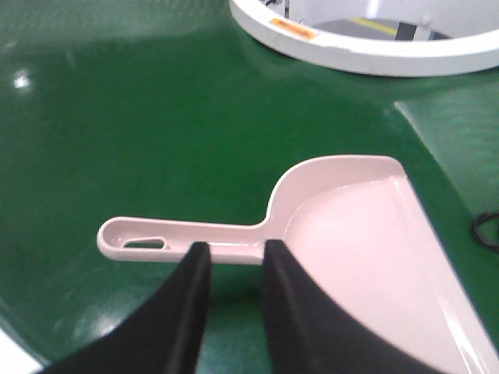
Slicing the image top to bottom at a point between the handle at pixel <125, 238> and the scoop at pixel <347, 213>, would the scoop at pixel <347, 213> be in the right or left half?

right

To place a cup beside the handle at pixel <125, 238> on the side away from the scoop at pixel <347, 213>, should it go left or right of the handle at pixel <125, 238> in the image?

left

